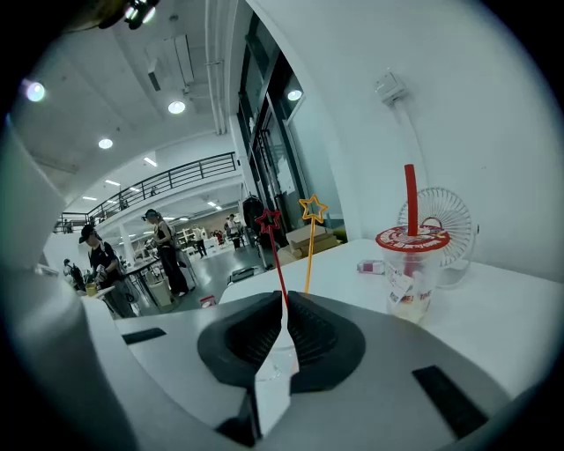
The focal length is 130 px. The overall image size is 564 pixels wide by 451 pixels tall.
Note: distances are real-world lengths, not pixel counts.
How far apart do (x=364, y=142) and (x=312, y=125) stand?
912 millimetres

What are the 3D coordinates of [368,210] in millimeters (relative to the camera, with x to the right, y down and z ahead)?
(338, -65, 480)

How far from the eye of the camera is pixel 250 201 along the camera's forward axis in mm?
2974

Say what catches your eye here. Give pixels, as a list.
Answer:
- red star stick [275,256]
- orange star stick [308,251]

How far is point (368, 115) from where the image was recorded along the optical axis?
1.090 ft

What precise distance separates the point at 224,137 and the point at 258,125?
2974 millimetres

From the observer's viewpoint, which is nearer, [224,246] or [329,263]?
[329,263]

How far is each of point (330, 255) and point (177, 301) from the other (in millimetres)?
2609

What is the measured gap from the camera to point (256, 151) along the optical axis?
277.0cm

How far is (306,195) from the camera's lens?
1544mm

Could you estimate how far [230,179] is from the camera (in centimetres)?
421.8

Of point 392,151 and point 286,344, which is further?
point 392,151

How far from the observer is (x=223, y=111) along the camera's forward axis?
3.17 meters

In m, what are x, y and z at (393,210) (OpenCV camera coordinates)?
(0.376, -0.056, 0.382)

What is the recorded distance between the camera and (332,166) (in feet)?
1.87

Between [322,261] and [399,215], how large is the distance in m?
0.29

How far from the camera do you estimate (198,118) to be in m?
3.34
